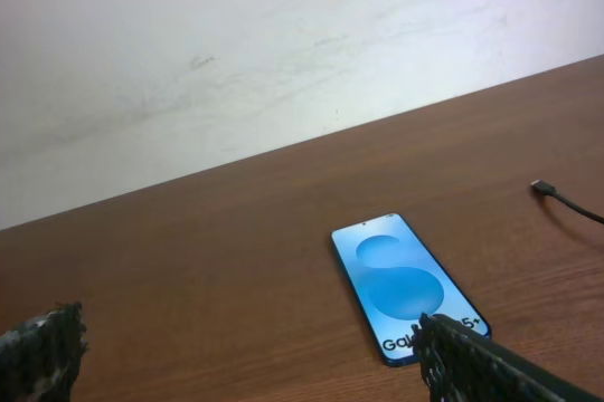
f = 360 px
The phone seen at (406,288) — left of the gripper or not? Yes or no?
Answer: No
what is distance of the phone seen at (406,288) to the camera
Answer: 11 inches
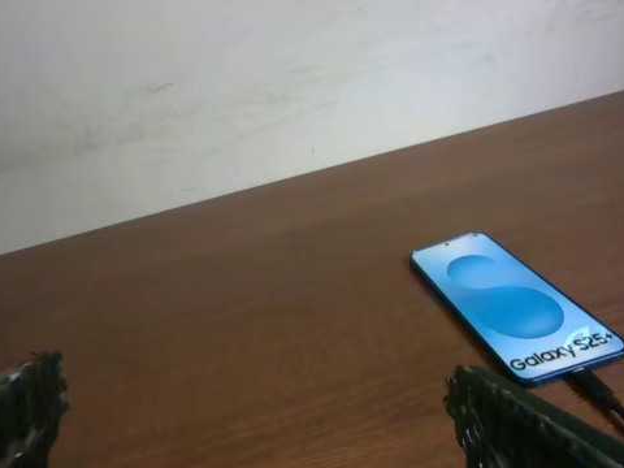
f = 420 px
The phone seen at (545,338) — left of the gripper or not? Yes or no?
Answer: No
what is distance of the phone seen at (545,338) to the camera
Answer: 11 inches
